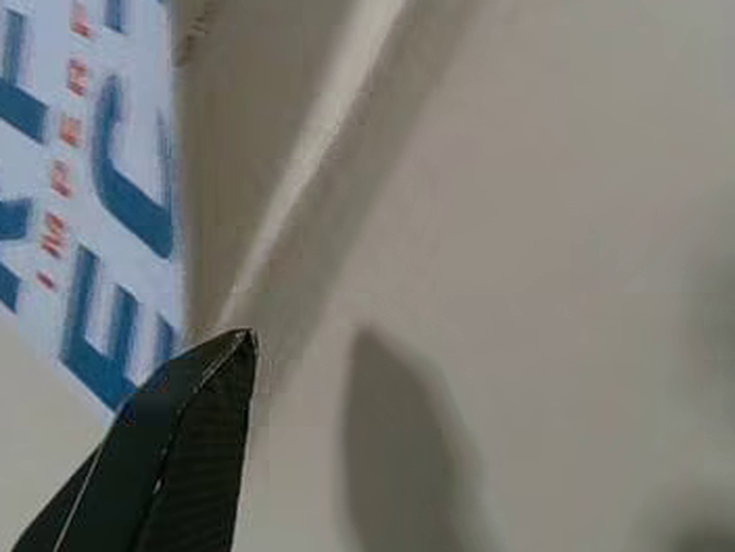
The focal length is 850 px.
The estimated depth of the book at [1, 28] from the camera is 0.18 m.
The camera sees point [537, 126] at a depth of 0.13 m.
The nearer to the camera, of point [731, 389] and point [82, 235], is point [731, 389].
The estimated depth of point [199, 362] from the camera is 0.10 m.
